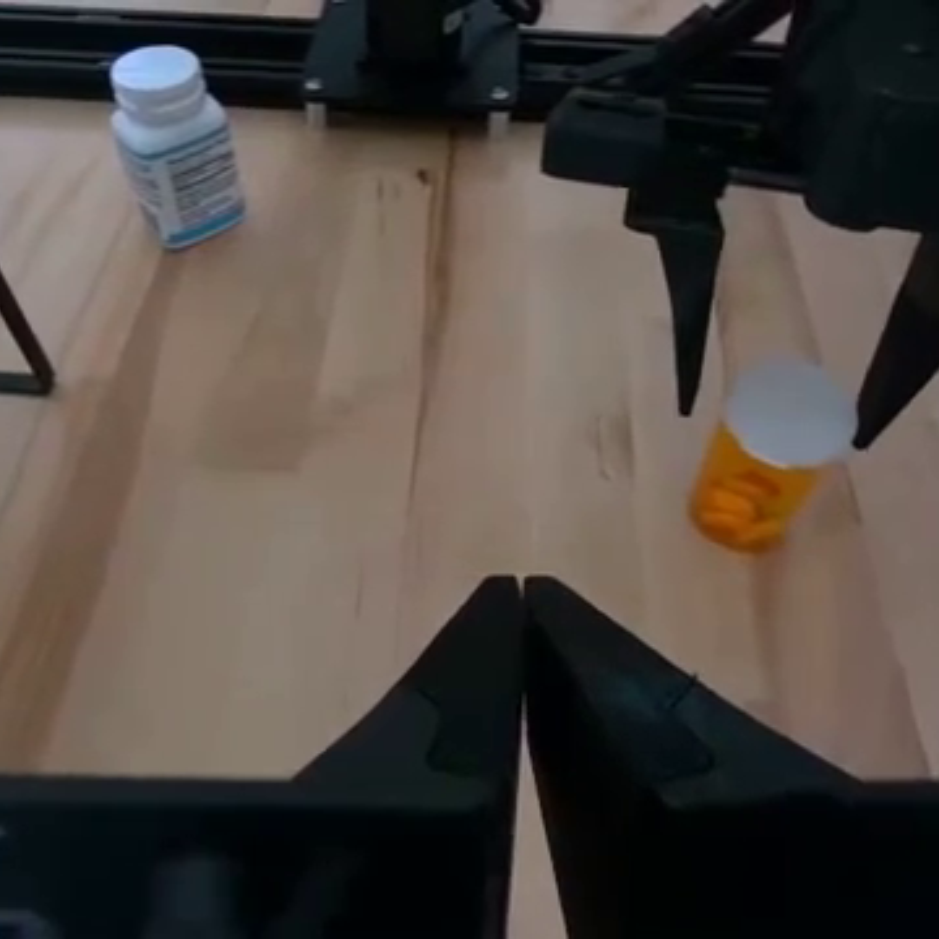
If a laser pointer's dot moved from the orange bottle at pixel (783, 431) to the white blue-labelled bottle at pixel (170, 121) on a screen displaying this picture, would it travel right or left?
=> Left
If a laser pointer's dot moved from the orange bottle at pixel (783, 431) to the white blue-labelled bottle at pixel (170, 121) on a screen displaying this picture, would it travel left or right?
=> Left
